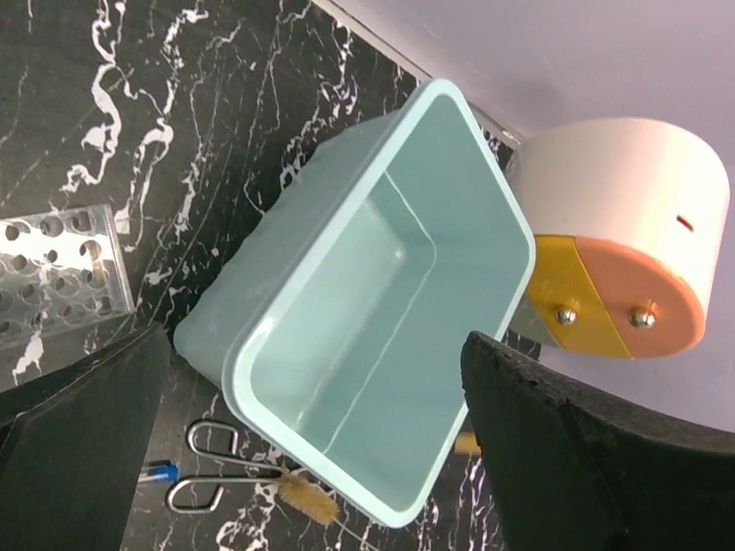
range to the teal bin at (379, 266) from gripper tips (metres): 0.397
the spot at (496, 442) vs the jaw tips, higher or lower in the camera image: lower
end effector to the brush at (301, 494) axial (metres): 0.058
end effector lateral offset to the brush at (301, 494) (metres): left 0.013
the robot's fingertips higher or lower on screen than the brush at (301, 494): higher
